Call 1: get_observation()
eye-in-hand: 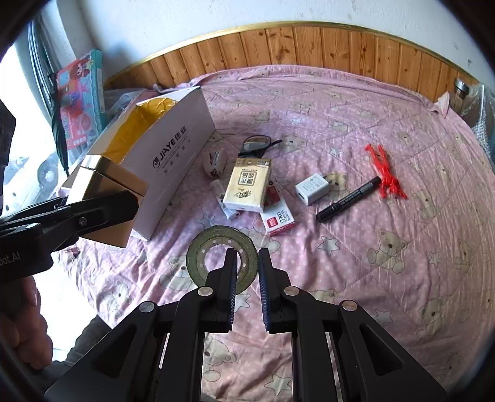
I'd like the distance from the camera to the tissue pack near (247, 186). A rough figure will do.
Roughly 26 cm.
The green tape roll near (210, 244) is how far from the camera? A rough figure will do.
I'd say 12 cm.
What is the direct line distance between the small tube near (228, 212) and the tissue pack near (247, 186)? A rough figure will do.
Close to 5 cm.
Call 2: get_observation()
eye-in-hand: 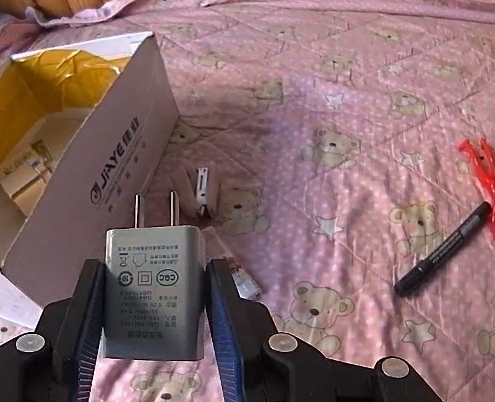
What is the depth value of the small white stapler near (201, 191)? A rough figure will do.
The camera is 36 cm from the small white stapler near (201, 191).
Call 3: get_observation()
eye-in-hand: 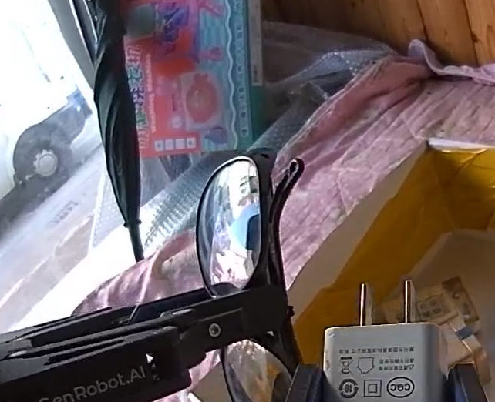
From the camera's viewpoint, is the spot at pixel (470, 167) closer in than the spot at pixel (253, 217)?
no
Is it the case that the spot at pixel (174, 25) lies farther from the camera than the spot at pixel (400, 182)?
yes
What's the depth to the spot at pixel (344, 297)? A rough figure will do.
It's roughly 38 cm from the lens.
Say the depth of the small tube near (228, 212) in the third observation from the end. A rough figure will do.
I'd estimate 28 cm.
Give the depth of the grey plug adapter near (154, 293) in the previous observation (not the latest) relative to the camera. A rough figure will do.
I'd estimate 11 cm.
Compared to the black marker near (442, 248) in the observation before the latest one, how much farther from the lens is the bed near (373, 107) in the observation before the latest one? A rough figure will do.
Estimated 14 cm.
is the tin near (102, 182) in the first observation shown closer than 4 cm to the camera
no
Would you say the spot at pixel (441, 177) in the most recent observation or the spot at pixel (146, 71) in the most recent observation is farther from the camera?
the spot at pixel (146, 71) in the most recent observation
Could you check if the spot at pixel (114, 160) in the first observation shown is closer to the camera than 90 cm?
yes
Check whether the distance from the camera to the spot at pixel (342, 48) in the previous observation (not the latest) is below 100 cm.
yes
